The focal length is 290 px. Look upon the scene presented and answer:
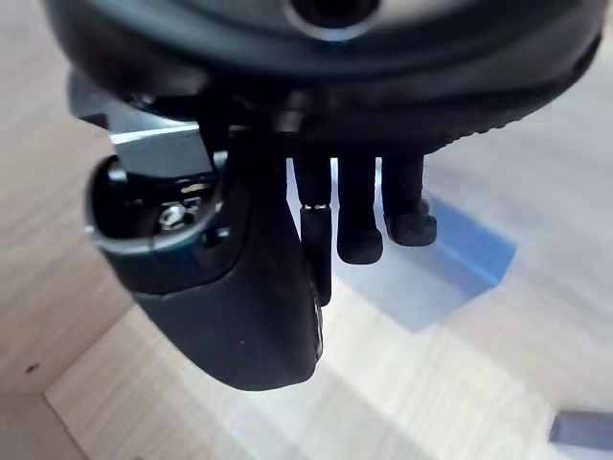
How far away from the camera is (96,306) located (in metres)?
0.348

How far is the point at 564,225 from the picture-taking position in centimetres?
19.4

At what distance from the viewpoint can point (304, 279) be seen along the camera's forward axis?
7.7 cm

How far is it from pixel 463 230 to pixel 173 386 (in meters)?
0.382

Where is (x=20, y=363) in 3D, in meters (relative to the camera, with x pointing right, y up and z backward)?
(-0.311, -0.134, -0.304)

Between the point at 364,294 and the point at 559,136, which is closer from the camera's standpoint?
the point at 559,136

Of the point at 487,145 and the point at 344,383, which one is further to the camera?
the point at 344,383

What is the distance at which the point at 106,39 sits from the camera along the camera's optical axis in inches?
1.54

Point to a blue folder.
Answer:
(450, 259)

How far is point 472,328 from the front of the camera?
0.350m

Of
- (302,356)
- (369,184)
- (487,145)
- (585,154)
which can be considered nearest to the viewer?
(302,356)

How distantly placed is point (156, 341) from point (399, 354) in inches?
12.70

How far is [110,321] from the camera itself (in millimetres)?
387

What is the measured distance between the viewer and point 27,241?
238mm

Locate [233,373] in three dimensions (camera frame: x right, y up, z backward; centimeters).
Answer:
(-2.0, -3.5, -7.6)

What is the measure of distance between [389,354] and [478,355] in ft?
0.374

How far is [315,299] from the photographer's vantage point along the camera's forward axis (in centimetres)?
9.5

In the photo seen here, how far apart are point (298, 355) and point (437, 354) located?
1.175ft
